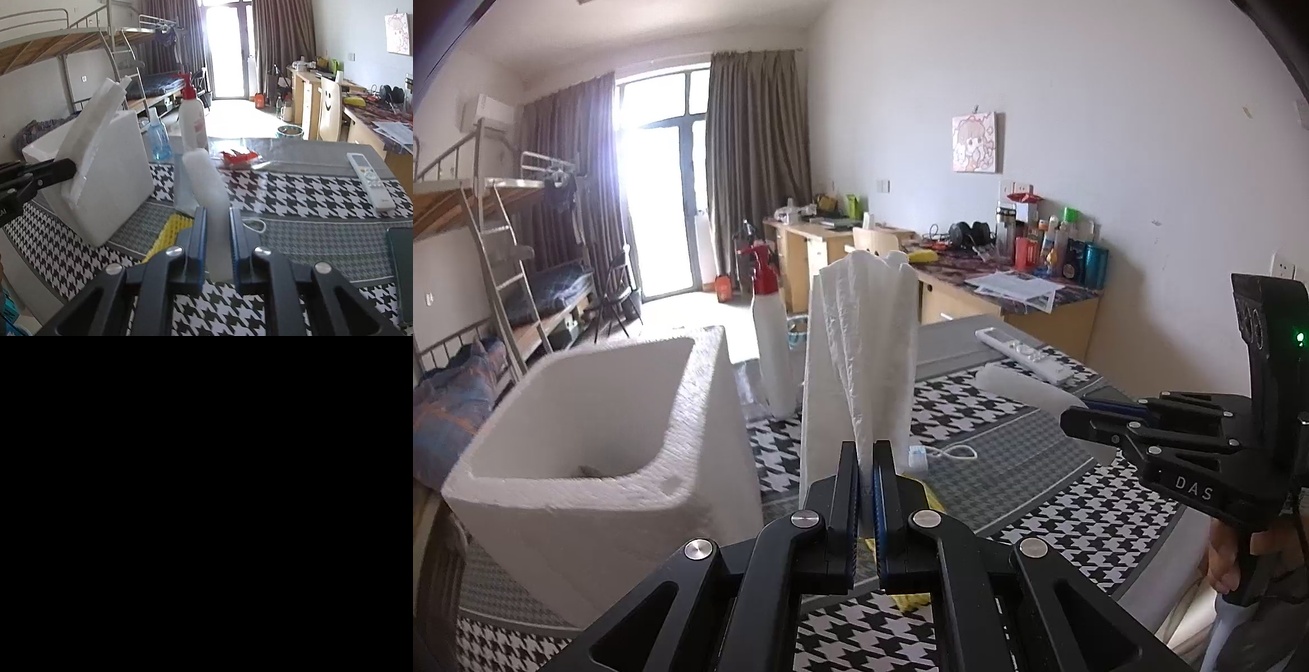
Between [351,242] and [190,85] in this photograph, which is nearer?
[351,242]

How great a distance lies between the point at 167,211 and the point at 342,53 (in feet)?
8.293

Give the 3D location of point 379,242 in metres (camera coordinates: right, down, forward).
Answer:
(0.253, 0.115, 0.195)

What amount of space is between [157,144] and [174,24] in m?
3.408

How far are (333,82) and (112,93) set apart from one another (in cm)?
104.6

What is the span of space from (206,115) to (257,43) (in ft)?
5.478

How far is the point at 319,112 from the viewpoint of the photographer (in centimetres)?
153.2

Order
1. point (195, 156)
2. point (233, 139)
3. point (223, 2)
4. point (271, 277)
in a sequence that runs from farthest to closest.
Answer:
point (223, 2) → point (233, 139) → point (195, 156) → point (271, 277)

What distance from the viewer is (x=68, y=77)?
202.8 cm

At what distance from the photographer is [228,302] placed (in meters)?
0.186

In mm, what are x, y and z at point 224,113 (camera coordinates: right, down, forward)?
(287, -886, 3161)

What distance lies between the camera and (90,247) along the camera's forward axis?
0.871 ft

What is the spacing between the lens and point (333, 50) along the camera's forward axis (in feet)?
6.179

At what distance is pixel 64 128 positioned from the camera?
318mm

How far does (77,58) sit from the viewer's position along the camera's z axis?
6.954 ft

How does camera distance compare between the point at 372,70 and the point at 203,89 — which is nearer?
the point at 372,70

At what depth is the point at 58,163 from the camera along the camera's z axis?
136mm

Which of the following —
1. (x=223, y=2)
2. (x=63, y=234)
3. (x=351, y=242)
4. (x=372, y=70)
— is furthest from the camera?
(x=223, y=2)

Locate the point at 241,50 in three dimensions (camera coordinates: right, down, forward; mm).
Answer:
(651, -2281, 3315)

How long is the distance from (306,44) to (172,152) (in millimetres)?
3598

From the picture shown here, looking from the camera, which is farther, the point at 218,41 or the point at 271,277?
the point at 218,41

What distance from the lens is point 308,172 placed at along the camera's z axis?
14.58 inches

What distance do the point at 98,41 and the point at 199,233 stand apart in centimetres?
279.9
